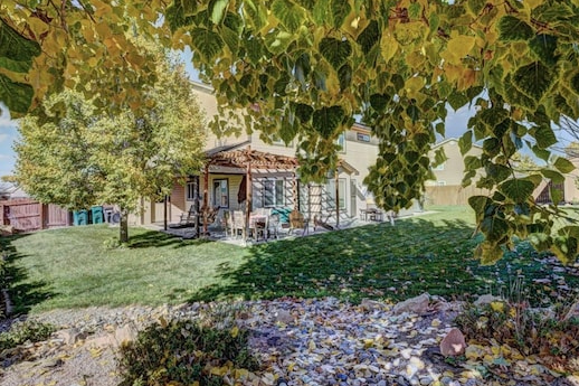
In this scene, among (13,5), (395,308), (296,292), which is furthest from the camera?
(296,292)

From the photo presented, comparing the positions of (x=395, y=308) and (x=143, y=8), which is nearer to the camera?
(x=143, y=8)

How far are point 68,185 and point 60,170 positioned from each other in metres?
0.46

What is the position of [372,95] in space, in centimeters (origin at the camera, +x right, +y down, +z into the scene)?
(45, -53, 176)

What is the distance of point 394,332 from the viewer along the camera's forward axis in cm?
369

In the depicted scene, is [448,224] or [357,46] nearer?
[357,46]

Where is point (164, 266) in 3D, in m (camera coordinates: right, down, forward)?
(-2.99, 1.77, 8.22)

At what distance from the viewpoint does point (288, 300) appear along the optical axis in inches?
213

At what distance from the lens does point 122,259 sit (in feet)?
30.1

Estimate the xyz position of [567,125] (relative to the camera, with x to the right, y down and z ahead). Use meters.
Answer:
(5.18, -1.25, 5.93)

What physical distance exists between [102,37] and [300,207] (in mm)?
15301

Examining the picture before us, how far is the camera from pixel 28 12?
5.55 ft

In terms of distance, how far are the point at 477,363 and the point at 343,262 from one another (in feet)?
17.3

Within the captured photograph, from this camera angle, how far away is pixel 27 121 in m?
9.86

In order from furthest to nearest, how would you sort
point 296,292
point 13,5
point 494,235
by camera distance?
1. point 296,292
2. point 13,5
3. point 494,235

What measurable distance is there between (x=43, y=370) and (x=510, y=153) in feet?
13.6

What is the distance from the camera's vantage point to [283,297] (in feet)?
18.4

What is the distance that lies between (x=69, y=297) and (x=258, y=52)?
6730 mm

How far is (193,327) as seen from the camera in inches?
126

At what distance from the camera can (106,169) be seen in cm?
944

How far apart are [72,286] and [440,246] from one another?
8902 mm

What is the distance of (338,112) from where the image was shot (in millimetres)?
1239

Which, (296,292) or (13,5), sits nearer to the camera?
(13,5)
